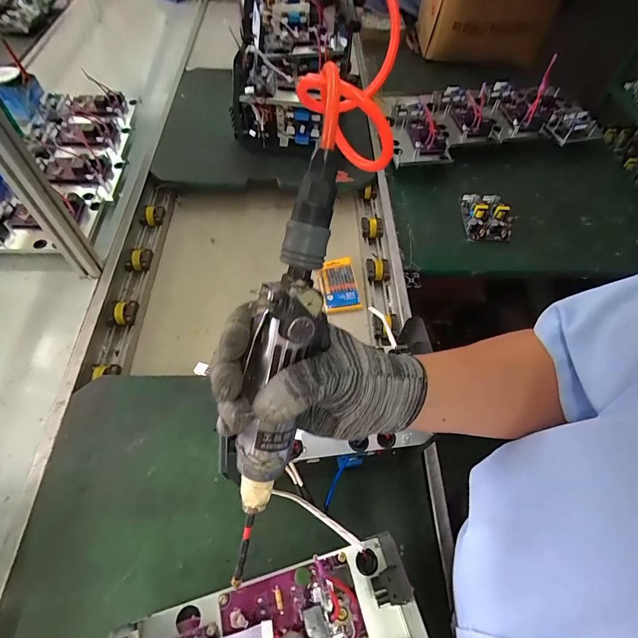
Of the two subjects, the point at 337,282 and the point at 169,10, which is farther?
the point at 169,10

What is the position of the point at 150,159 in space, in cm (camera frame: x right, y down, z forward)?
(-45.2, -42.9, 101.1)

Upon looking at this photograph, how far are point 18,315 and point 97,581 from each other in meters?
0.534

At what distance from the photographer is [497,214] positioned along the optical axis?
931mm

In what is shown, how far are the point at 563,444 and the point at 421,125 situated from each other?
3.271ft

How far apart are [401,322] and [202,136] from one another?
0.778 m

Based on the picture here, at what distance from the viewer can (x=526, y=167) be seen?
1.047m

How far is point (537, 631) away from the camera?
22.9 cm

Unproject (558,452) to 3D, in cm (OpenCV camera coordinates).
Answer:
(16.6, 9.3, 26.2)

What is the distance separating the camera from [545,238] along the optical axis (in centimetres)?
92.7

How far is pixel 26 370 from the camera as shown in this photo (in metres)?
0.687

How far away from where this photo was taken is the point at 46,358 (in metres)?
0.699

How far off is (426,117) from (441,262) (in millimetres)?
458

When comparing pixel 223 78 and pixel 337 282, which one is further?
pixel 223 78

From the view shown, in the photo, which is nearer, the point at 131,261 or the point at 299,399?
the point at 299,399

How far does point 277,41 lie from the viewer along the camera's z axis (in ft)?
3.477

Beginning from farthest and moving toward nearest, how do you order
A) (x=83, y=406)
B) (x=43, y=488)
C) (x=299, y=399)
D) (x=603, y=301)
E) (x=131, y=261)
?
(x=131, y=261)
(x=83, y=406)
(x=43, y=488)
(x=603, y=301)
(x=299, y=399)

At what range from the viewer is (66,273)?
79.8cm

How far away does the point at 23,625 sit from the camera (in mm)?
478

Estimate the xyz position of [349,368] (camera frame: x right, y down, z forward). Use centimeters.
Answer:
(2.0, 3.2, 24.4)

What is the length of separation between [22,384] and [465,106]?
1306 millimetres

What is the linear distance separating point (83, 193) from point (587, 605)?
1.056 meters

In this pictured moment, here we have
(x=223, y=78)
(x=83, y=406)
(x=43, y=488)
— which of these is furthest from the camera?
(x=223, y=78)
